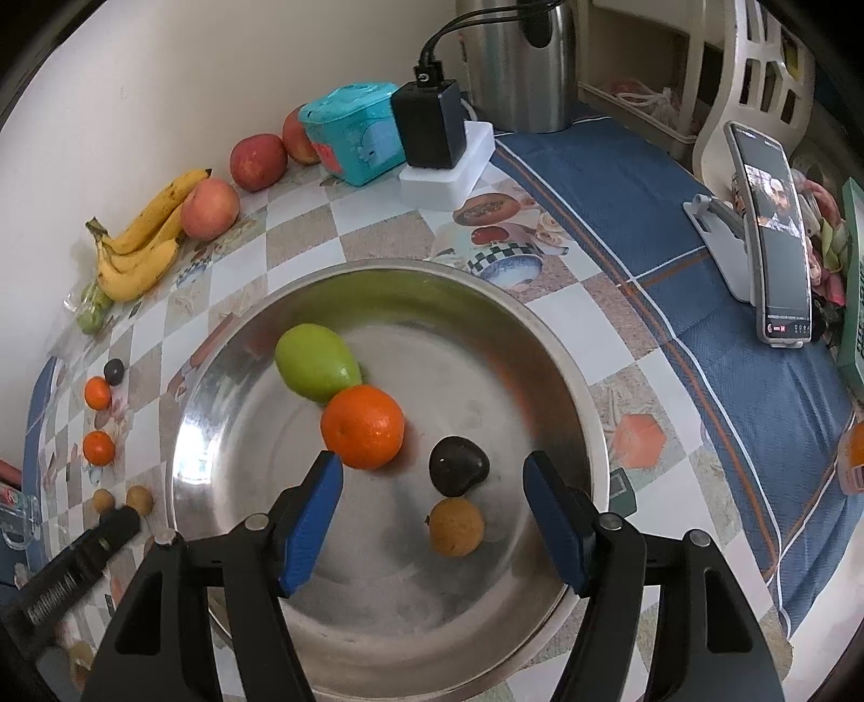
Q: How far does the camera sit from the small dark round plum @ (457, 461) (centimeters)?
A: Depth: 14.0 centimeters.
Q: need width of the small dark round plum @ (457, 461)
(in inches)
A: Roughly 1.0 inches.
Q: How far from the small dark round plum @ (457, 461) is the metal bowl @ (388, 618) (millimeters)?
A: I'd say 90 millimeters.
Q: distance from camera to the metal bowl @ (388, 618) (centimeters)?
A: It's 13.1 centimeters away.
